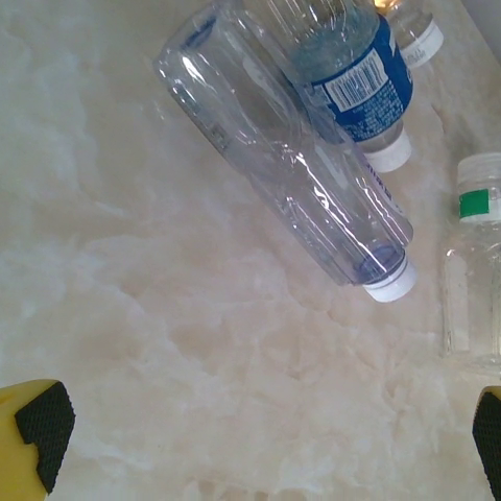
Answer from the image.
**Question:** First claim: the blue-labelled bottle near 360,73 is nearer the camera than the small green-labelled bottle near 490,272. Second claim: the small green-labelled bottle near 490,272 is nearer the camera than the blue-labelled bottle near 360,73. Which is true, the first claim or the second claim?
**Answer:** The first claim

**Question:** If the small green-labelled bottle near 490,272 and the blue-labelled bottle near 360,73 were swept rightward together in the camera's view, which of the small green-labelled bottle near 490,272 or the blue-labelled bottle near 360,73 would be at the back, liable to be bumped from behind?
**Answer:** The blue-labelled bottle

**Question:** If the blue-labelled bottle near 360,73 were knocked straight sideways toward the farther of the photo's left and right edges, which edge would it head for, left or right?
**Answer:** Left

